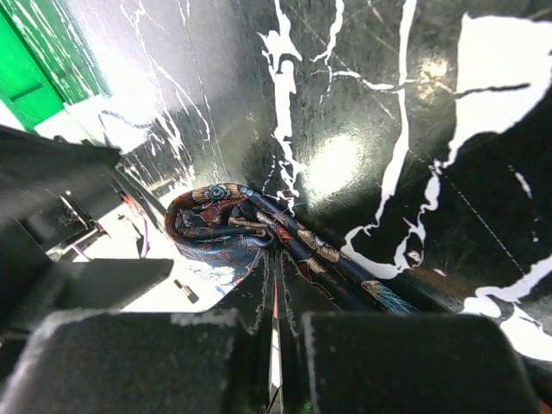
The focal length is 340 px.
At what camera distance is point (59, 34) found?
0.24 m

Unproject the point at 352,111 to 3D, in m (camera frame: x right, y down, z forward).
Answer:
(0.016, -0.022, 0.074)

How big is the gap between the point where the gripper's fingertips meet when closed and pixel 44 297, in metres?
0.14

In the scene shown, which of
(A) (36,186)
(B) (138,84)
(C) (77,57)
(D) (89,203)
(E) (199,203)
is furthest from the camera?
(D) (89,203)

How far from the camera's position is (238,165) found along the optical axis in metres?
0.14

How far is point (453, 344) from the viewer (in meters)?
0.03

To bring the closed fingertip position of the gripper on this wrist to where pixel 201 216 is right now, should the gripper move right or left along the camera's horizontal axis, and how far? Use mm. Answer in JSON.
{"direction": "left", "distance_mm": 33}

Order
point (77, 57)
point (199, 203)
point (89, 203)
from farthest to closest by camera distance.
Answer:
point (89, 203)
point (77, 57)
point (199, 203)

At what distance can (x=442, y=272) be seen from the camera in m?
0.09

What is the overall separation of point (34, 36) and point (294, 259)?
0.36 metres

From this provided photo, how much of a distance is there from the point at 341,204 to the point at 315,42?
4.7 cm

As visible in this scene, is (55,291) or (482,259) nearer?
(482,259)

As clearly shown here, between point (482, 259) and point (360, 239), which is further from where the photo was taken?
point (360, 239)

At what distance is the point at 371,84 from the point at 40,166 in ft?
0.42

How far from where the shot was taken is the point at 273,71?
0.09 metres

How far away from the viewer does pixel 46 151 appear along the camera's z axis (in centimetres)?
13.6

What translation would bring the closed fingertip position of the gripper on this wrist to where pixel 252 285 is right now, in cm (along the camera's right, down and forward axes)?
(-0.6, 0.3, -5.0)

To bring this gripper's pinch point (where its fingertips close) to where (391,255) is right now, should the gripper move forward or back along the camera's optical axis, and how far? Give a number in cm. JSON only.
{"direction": "back", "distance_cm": 5.2}

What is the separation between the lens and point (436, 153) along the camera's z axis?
0.06m

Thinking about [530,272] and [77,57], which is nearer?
[530,272]

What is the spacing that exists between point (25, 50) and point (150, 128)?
33.3 centimetres

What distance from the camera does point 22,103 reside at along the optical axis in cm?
43.0

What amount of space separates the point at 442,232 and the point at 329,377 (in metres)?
0.06

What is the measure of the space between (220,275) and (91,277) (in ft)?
0.31

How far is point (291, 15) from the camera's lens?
2.75 inches

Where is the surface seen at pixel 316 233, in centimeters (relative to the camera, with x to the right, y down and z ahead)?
(1.4, 0.8, 12.5)

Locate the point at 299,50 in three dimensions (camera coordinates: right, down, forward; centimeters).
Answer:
(0.4, -3.5, 7.4)
